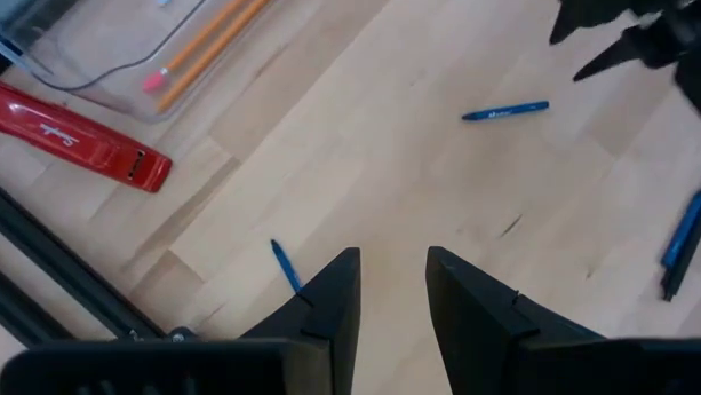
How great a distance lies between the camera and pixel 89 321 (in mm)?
336

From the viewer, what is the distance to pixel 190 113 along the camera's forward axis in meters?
0.370

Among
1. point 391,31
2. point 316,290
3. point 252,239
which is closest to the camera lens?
point 316,290

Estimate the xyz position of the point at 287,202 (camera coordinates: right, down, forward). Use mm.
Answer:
(-61, 5, 360)

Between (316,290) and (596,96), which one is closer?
(316,290)

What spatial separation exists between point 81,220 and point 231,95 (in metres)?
0.186

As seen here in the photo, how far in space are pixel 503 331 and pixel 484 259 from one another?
1.034ft

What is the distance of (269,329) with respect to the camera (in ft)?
0.203

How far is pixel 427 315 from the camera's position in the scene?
348mm

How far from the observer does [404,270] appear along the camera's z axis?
0.352 m

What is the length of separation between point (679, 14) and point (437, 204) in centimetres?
21.6

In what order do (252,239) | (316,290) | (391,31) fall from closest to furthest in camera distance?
(316,290)
(252,239)
(391,31)

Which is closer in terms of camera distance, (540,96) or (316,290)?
(316,290)

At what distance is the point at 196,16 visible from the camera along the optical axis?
38.2 centimetres

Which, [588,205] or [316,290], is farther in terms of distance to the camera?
[588,205]

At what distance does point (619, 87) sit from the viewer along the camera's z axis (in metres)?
0.377

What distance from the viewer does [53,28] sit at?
1.242ft

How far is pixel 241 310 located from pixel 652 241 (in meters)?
0.407

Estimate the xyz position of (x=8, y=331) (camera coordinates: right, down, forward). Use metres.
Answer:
(-0.298, 0.117, 0.324)

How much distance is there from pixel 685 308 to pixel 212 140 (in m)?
0.493

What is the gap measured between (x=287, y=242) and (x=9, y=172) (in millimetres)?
276

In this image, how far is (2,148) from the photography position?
0.362 m

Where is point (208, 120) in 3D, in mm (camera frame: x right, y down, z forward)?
(-140, -76, 369)
